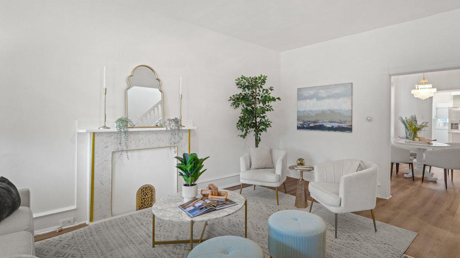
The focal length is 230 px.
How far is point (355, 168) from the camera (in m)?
3.082
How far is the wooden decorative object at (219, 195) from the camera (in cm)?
244.3
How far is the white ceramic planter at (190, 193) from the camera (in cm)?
250.8
